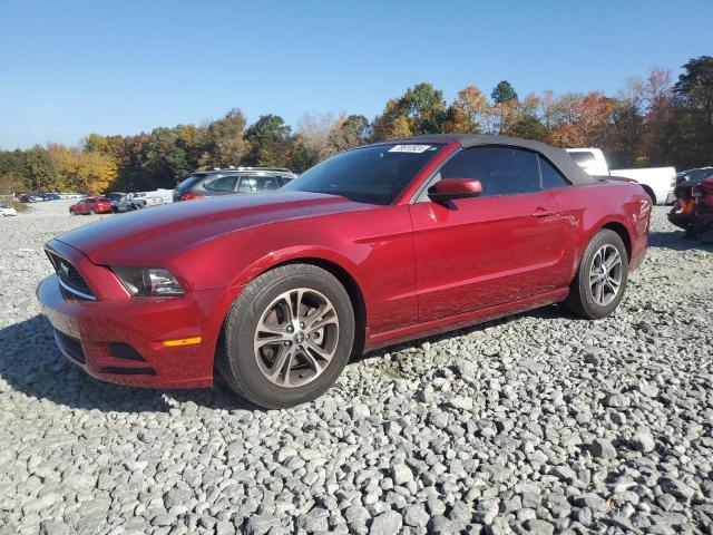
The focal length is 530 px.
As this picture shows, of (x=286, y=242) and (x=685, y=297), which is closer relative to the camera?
(x=286, y=242)

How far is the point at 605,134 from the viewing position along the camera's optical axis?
41.9 metres

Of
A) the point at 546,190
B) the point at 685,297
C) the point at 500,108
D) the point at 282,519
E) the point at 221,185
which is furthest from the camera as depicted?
the point at 500,108

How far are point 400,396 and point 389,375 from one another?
1.12 feet

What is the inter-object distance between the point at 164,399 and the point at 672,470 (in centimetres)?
254

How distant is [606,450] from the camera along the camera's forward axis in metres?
2.36

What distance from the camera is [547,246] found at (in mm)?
3867

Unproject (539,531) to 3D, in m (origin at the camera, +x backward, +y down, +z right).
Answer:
(-1.88, 0.94, 0.66)

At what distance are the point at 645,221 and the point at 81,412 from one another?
475 cm

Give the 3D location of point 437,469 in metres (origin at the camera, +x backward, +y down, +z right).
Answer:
(-2.25, 0.87, 0.35)

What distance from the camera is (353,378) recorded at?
10.7 ft

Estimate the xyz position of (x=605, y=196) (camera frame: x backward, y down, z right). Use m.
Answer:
(-4.36, -0.59, 2.07)

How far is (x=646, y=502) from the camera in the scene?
79.4 inches

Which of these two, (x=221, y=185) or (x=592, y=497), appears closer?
(x=592, y=497)

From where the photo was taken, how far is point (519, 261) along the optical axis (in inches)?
146

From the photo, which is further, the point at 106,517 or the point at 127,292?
the point at 127,292

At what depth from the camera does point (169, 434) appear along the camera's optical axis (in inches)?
104

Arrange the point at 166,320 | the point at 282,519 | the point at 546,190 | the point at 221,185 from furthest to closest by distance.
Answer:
1. the point at 221,185
2. the point at 546,190
3. the point at 166,320
4. the point at 282,519

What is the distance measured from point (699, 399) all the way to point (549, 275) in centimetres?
133

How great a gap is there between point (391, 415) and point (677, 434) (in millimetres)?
1372

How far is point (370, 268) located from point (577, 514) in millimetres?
1579

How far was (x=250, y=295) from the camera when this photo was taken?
2.65m

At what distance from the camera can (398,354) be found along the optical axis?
3.59 m
